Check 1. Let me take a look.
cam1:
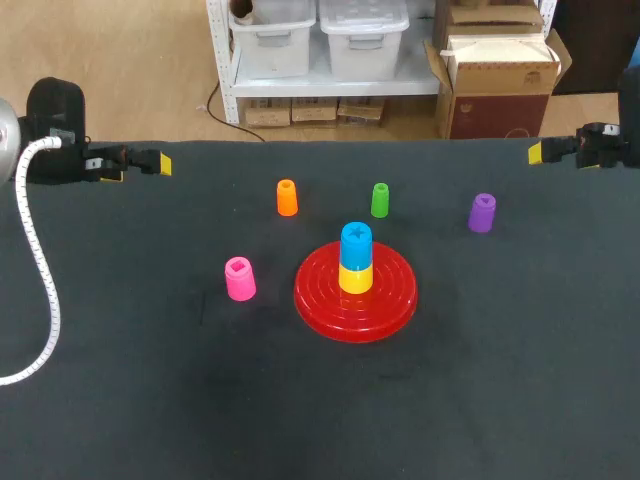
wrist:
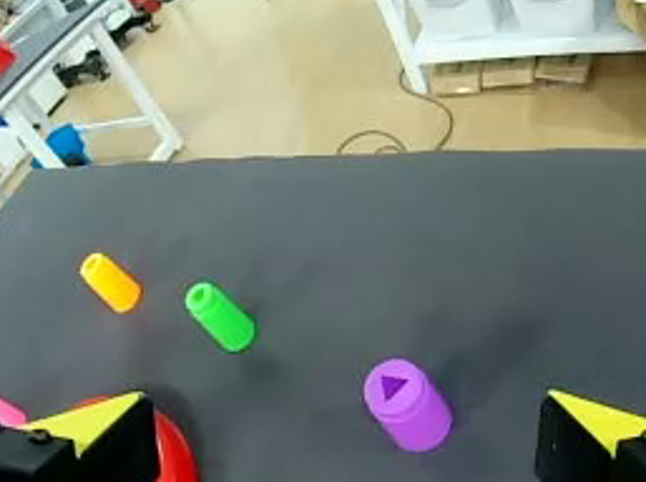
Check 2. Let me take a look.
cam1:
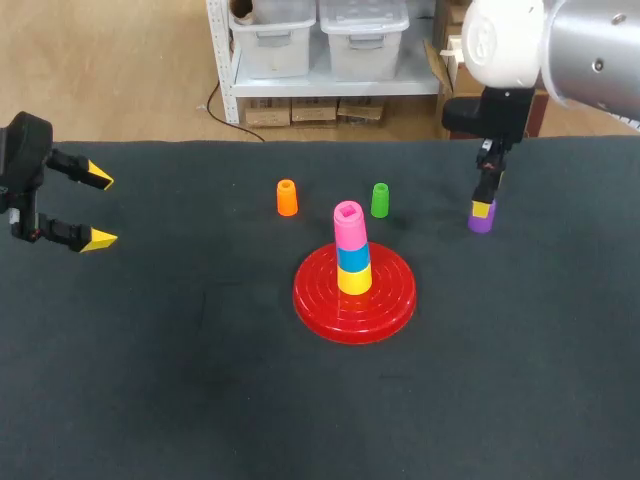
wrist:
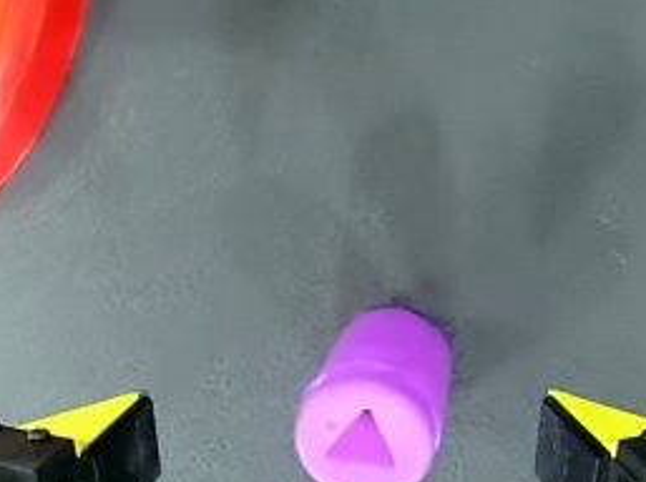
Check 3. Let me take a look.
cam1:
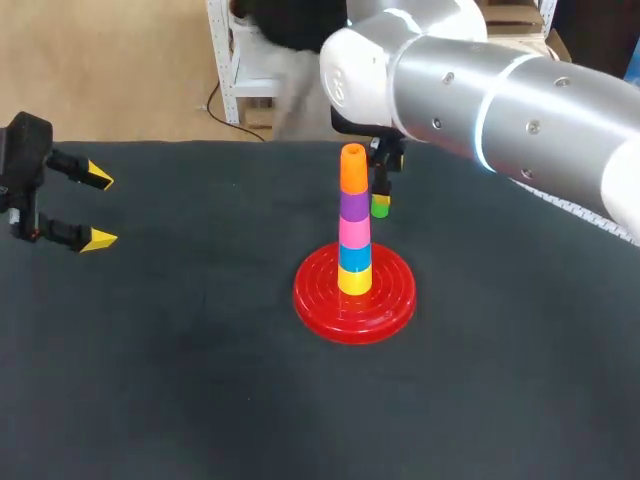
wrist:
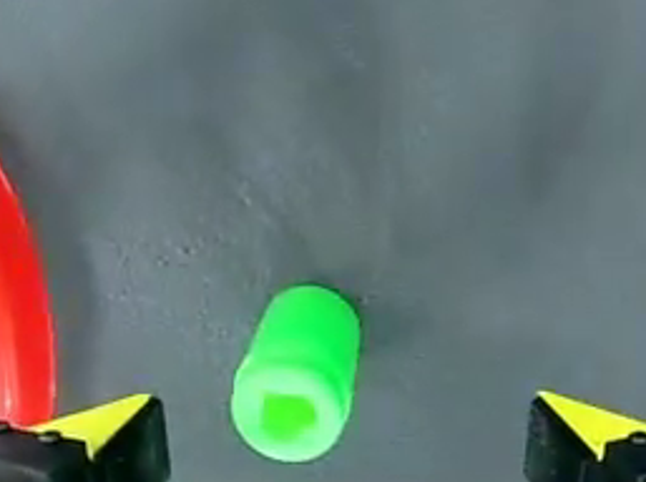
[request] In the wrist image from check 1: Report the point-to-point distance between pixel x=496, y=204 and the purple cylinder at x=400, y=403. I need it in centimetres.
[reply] 18.2
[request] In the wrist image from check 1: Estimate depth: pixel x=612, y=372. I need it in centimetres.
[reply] 25.6
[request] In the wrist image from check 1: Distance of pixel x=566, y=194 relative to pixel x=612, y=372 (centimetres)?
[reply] 13.8
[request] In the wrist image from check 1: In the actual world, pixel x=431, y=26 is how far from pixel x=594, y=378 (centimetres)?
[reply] 160.7
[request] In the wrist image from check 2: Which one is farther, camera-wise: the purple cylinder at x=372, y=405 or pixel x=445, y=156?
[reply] pixel x=445, y=156
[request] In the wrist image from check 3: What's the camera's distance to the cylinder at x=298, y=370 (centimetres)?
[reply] 10.1
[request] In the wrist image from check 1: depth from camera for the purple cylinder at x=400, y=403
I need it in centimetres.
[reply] 24.5
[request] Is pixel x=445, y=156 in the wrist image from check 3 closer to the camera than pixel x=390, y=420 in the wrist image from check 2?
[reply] No
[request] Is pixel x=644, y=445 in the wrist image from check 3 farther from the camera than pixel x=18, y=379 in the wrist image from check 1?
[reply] No
